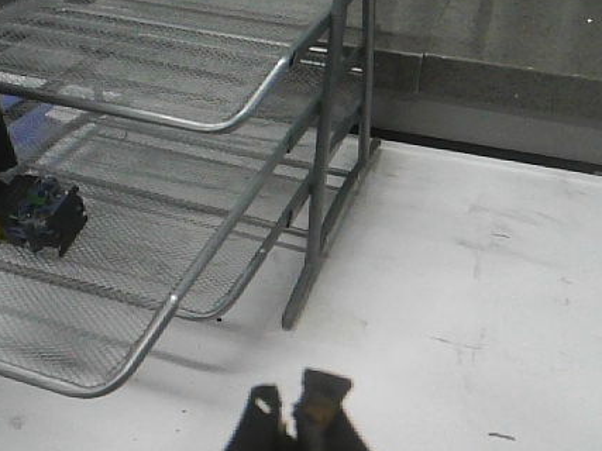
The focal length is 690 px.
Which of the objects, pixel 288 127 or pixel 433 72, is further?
pixel 433 72

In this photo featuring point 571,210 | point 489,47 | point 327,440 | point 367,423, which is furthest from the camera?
point 489,47

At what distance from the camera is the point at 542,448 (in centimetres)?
40.9

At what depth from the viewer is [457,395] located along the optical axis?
0.440 metres

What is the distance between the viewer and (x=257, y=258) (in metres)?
0.439

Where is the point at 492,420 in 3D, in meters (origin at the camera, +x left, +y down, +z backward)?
(-0.117, 0.119, -0.425)

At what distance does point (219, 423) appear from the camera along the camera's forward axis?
41.2cm

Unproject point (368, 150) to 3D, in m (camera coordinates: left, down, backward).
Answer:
(-0.062, -0.069, -0.640)

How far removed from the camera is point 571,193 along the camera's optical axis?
0.646 m

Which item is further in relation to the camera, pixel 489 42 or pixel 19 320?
pixel 489 42

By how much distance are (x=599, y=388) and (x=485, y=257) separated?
0.143 meters

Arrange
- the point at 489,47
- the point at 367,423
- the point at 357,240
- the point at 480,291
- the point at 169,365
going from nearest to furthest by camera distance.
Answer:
the point at 367,423
the point at 169,365
the point at 480,291
the point at 357,240
the point at 489,47

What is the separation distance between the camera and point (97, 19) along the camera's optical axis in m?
0.521

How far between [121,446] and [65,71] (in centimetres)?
23.4

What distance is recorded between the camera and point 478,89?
2.150 feet

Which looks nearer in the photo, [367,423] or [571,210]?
[367,423]

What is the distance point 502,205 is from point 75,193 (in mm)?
386

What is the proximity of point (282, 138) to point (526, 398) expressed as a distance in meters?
0.224

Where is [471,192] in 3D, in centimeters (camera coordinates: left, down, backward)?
(-15.6, -3.0, -64.1)

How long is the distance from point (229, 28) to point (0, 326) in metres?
0.266

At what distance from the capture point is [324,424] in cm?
9.4

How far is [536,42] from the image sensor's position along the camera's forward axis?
0.685m

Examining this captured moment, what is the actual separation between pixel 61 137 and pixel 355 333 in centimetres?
33.5
